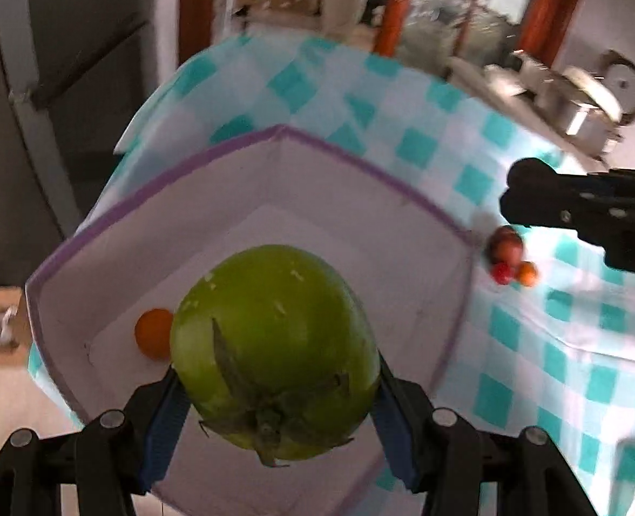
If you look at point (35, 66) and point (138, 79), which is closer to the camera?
point (35, 66)

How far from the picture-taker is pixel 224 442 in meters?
0.238

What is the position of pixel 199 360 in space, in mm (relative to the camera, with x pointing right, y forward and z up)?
(-31, 82, -27)

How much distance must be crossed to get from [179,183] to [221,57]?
150 mm

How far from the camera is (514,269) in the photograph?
0.442 metres

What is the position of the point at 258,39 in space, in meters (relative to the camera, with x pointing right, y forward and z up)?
(-0.062, 0.332, 0.262)

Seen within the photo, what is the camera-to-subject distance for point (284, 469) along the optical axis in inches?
9.19

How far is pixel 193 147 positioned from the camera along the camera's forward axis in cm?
32.3

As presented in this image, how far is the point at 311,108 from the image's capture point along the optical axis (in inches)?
15.83

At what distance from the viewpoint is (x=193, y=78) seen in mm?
289

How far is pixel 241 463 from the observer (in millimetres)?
229

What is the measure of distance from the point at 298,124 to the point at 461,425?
392 millimetres

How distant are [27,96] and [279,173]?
1.411 ft

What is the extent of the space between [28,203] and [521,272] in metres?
0.905

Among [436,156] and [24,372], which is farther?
[24,372]

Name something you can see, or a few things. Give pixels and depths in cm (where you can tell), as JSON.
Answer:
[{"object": "purple-rimmed box", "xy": [390, 191], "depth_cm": 33.0}, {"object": "checked cloth", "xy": [605, 347]}, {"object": "small orange fruit", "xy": [152, 332], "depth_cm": 25.0}, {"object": "large green fruit", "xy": [275, 352], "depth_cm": 7.8}]

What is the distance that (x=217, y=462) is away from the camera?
0.224m

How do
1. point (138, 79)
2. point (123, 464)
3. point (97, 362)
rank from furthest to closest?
point (138, 79) > point (97, 362) > point (123, 464)
